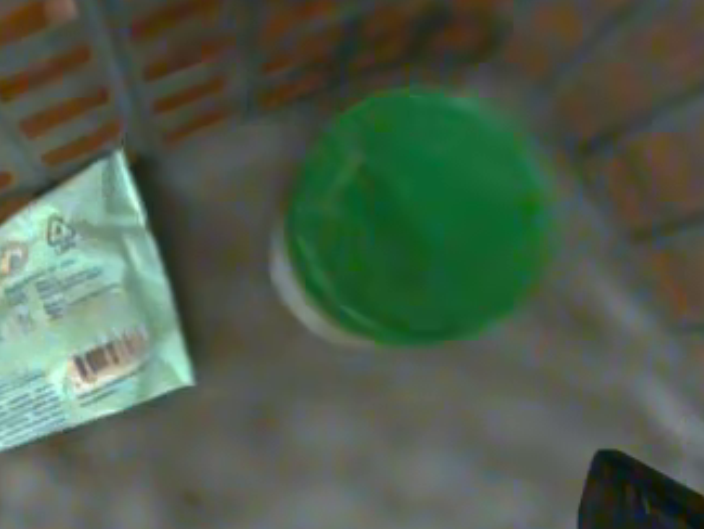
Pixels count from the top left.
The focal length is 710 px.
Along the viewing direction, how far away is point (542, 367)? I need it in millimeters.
266 millimeters.
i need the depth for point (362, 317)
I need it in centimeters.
17.9 centimeters.
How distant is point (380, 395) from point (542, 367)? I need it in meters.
0.060 meters.
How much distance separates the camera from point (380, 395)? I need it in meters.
0.255 meters.
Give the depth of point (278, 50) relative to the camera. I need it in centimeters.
20.8 centimeters.
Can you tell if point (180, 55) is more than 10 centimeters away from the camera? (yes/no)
Yes.
